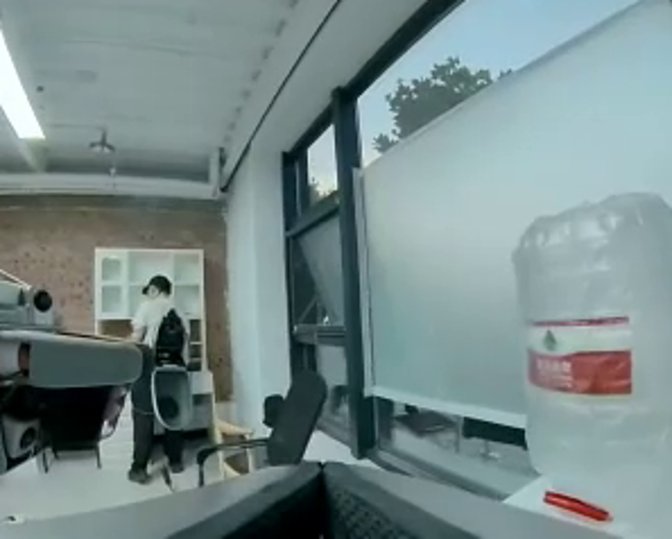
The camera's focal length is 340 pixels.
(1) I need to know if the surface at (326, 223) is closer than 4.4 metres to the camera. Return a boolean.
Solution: True
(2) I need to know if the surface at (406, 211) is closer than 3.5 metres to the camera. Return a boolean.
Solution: True
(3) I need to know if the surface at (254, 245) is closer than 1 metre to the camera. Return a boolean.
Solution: False
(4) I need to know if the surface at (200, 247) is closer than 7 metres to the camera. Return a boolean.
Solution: True
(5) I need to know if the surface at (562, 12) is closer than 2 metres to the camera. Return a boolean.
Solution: True
